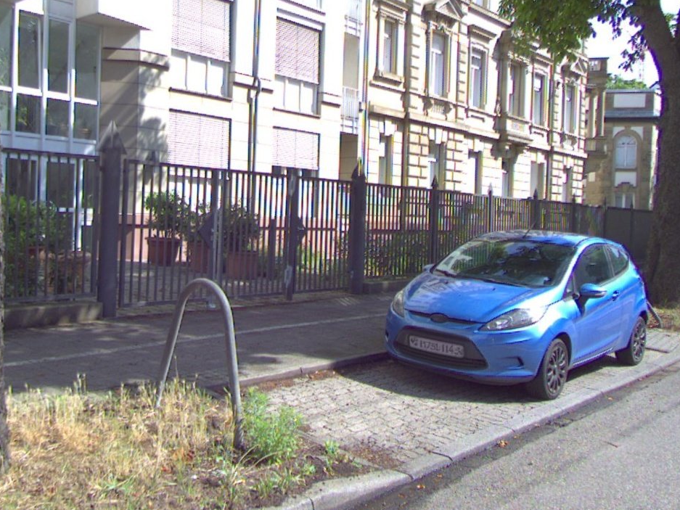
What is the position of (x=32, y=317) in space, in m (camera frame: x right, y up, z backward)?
(-3.47, -0.70, -7.74)

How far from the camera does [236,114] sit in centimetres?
1858

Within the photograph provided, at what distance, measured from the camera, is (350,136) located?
914 inches

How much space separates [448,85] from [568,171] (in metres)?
12.5

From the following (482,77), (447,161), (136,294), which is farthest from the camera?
(482,77)

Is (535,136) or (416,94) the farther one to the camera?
(535,136)

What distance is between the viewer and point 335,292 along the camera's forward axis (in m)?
12.8

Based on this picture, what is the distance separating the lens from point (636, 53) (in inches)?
490

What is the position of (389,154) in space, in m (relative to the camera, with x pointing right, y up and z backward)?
(1.57, 3.26, -24.79)

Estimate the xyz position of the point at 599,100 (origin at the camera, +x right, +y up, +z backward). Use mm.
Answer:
(13242, 7770, -40154)

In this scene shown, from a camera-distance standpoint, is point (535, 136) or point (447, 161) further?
point (535, 136)

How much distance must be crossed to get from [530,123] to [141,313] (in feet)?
86.1

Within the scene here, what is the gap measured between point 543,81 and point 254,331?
95.8 ft

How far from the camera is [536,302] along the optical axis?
22.8 feet

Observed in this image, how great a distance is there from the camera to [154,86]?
16.3 meters

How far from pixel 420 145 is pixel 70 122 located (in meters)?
13.6

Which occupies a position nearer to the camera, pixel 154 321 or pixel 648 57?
pixel 154 321

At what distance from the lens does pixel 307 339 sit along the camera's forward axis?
8171 millimetres

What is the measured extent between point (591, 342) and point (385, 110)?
16953 mm

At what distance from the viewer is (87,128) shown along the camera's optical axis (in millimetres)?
15749

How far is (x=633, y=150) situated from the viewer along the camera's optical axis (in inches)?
1898

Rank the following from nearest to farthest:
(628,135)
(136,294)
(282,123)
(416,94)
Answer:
1. (136,294)
2. (282,123)
3. (416,94)
4. (628,135)

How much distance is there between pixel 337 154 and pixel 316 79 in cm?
225
